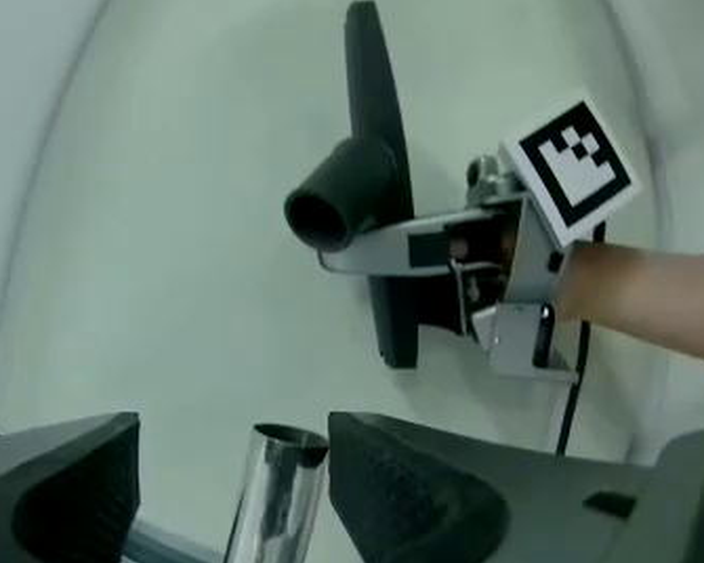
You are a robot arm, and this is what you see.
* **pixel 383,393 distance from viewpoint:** 10.3 in
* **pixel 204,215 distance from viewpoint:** 10.5 in
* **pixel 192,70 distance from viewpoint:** 11.2 in
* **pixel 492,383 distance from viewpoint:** 10.7 in
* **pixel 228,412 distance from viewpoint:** 9.7 in
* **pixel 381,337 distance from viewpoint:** 9.2 in
